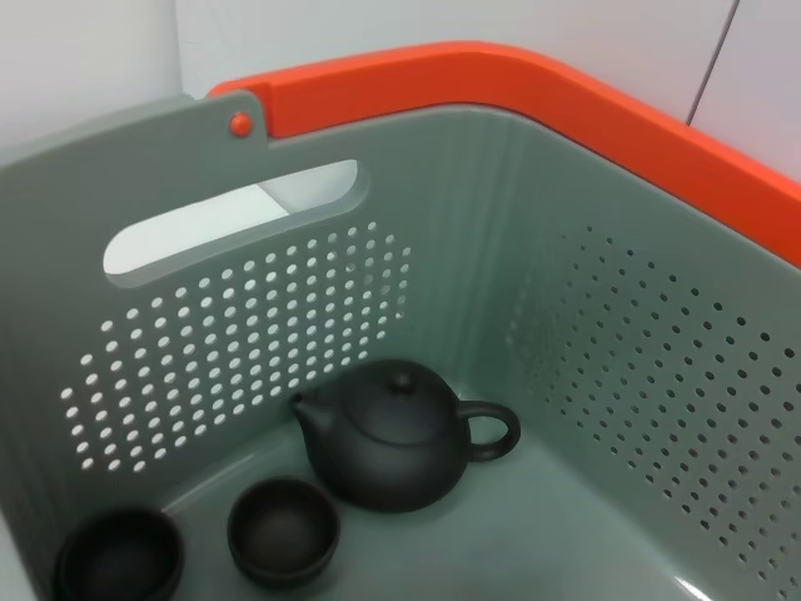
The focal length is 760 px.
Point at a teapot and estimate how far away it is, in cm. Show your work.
Location: (384, 428)
Endpoints: (315, 471), (468, 401)
Apparent span = √((468 − 315)² + (471 − 401)²) = 168 px
True span ≈ 8.1 cm
Depth = focal length × true span ÷ apparent span = 760 × 8.1 ÷ 168 = 36.6 cm
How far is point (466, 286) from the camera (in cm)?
38.8
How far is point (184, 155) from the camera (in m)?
0.265
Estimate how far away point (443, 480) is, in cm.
35.5
